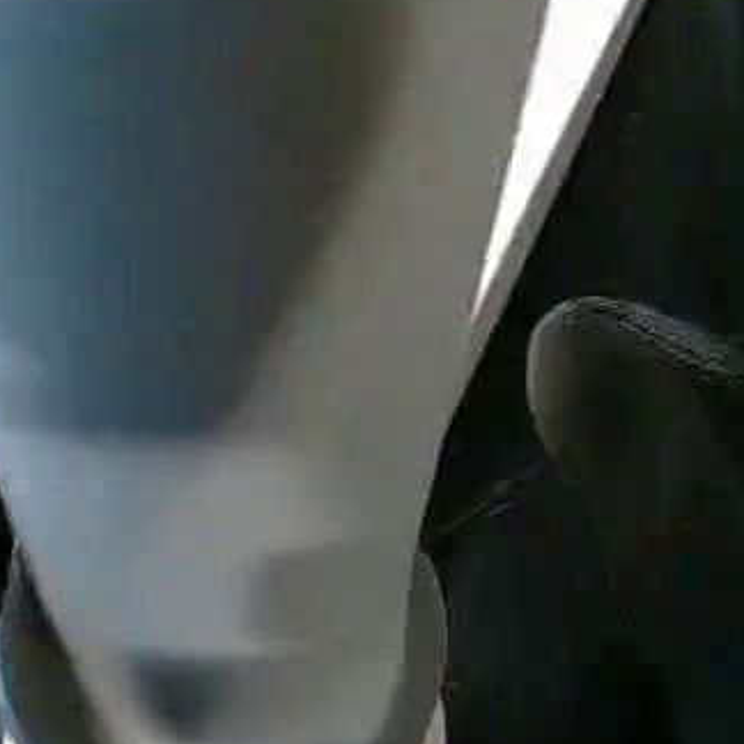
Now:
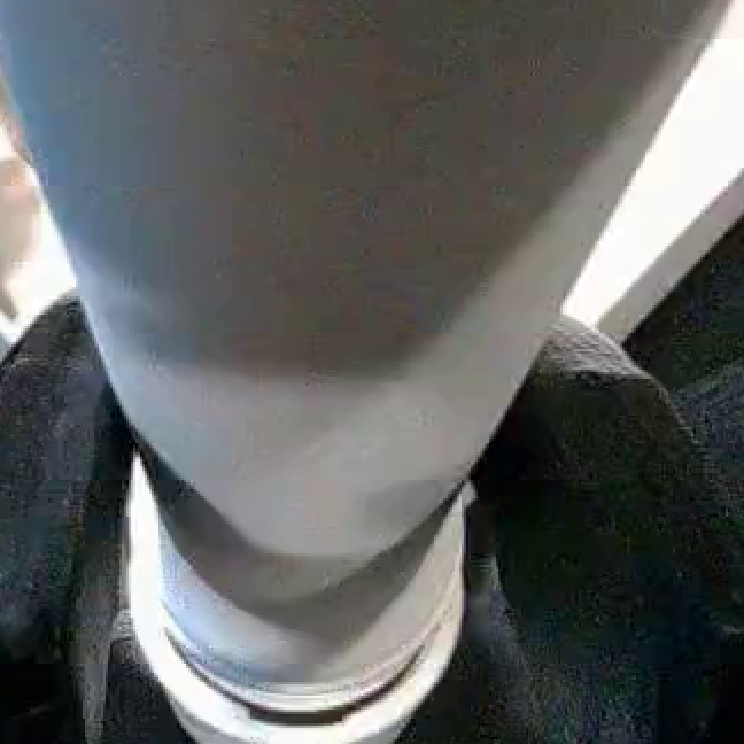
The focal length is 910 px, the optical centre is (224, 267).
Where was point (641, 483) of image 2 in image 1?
on the gripper
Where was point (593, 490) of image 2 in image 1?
on the gripper
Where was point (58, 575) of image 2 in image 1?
on the gripper
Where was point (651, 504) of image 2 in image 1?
on the gripper
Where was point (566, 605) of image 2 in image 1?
on the gripper
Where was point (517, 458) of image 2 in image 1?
on the gripper
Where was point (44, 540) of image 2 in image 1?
on the gripper
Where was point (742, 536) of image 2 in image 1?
on the gripper
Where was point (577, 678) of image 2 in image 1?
on the gripper
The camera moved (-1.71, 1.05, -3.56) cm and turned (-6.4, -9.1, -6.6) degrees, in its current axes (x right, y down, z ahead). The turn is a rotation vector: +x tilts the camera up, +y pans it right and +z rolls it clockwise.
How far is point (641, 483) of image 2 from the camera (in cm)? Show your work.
Match in image 1: it moves with the camera, so can't triangulate
Depth: about 7.3 cm
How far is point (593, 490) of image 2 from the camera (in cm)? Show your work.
Match in image 1: it moves with the camera, so can't triangulate
Depth: about 7.5 cm
